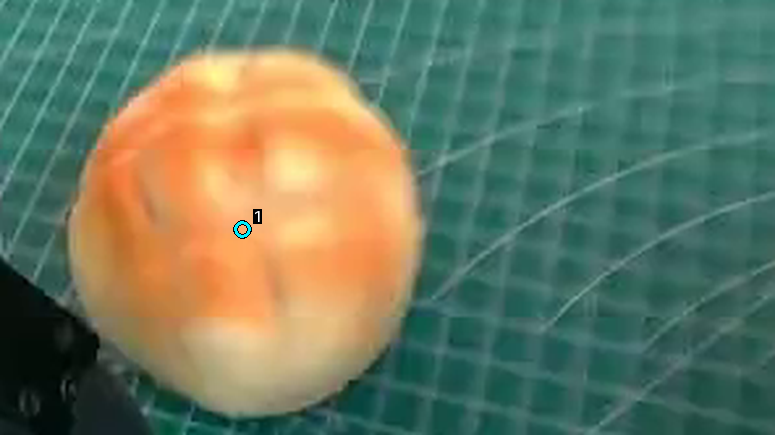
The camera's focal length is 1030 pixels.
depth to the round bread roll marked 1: 19.3 centimetres
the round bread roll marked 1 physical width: 7.6 centimetres
